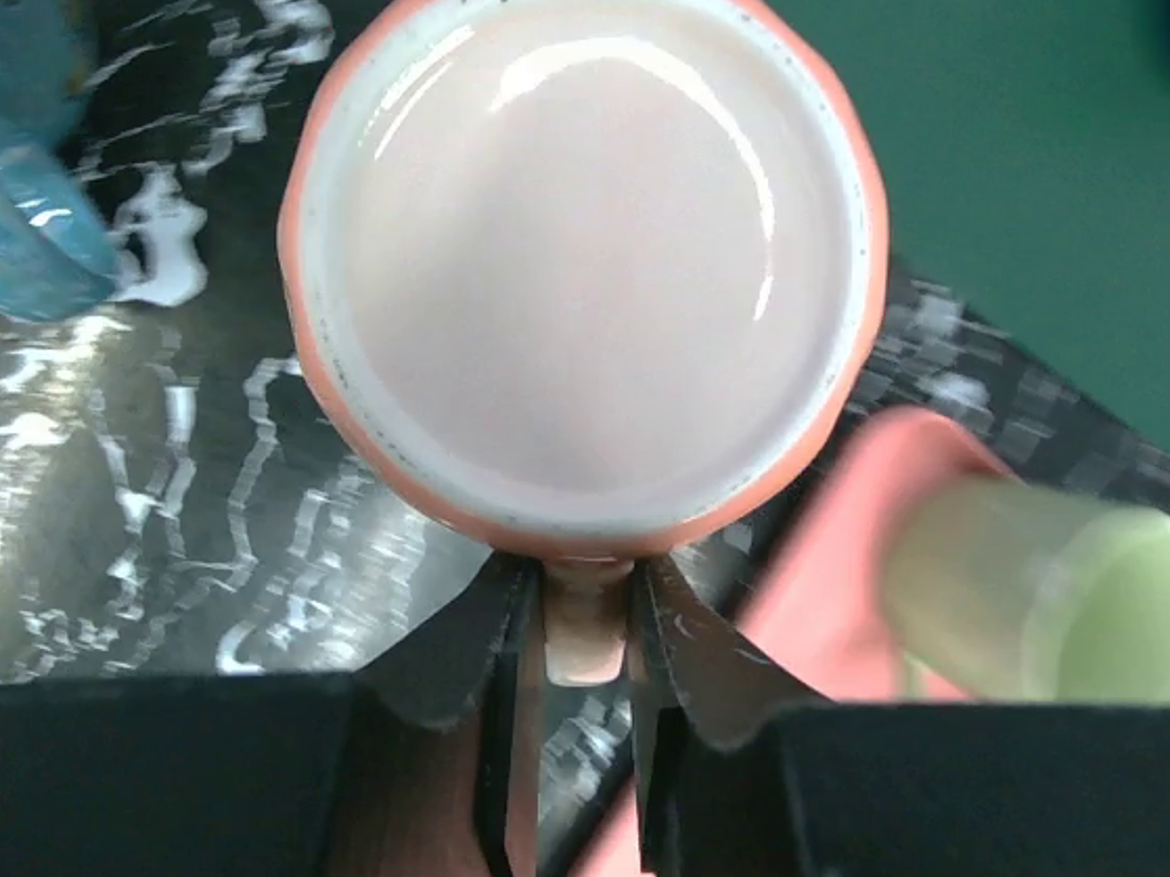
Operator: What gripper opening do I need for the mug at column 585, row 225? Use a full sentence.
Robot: Measured across, the mug at column 585, row 225 comes to 78 mm.
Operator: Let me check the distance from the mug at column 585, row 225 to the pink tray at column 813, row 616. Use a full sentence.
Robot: The distance from the mug at column 585, row 225 to the pink tray at column 813, row 616 is 264 mm.
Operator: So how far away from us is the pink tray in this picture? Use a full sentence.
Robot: The distance from the camera to the pink tray is 330 mm.
